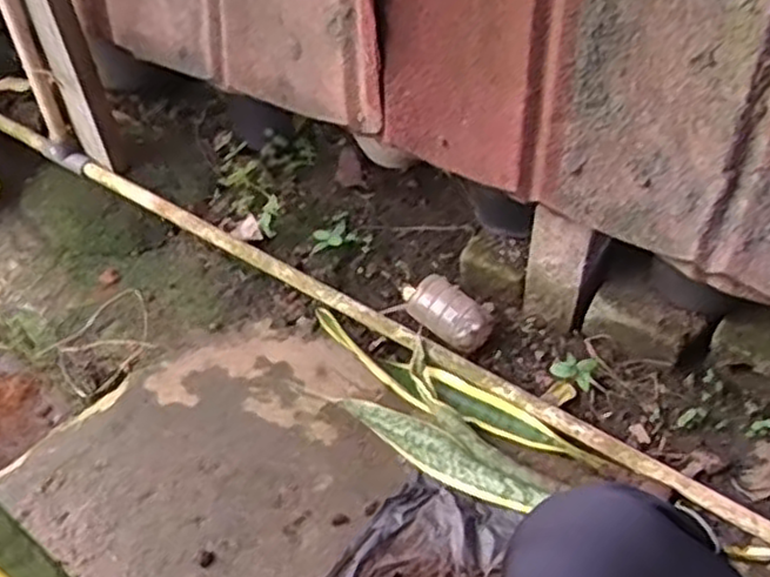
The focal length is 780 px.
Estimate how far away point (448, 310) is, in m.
0.996
